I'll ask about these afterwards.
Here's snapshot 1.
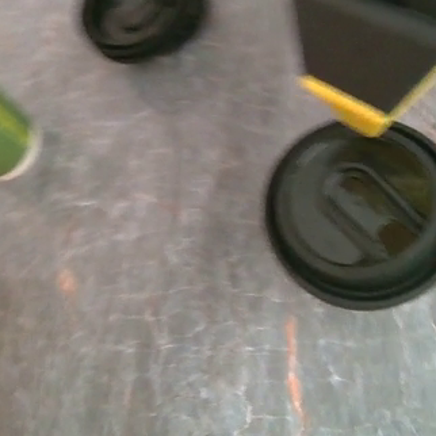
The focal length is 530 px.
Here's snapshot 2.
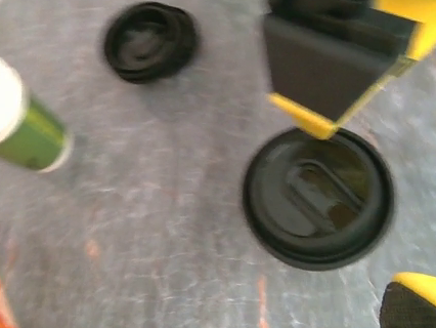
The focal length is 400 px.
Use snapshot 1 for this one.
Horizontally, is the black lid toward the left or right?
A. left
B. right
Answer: A.
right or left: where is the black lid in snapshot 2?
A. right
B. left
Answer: B.
